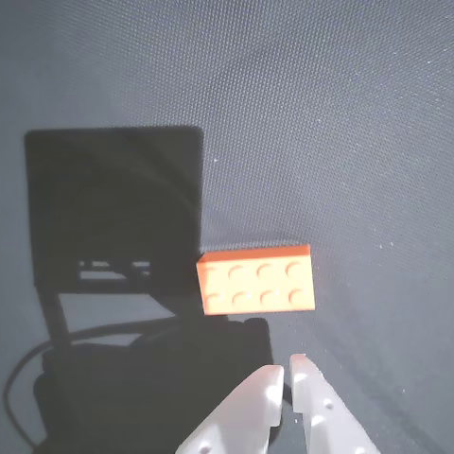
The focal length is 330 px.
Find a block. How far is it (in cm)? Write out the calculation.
Position in the image: (255, 281)
Opposite edges: (199, 283), (312, 277)
Apparent size = √((312 - 199)² + (283 - 277)²) = 113 px
True size ≈ 2.9 cm
Depth = focal length × true size / apparent size = 330 × 2.9 / 113 = 8.5 cm
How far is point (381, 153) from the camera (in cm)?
8.5
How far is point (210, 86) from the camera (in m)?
0.087
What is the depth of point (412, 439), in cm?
9.8
